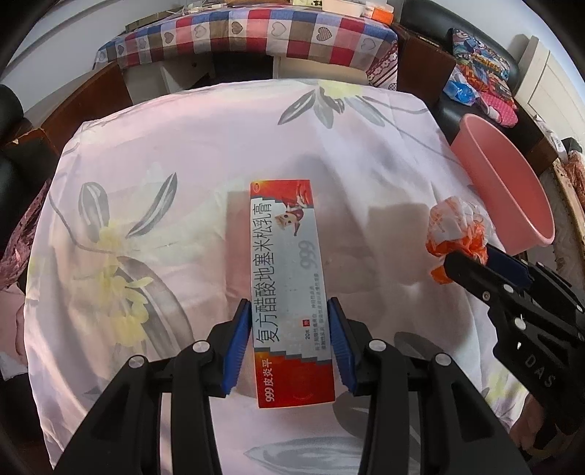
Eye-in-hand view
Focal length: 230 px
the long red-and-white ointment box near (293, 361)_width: 3.9 centimeters.
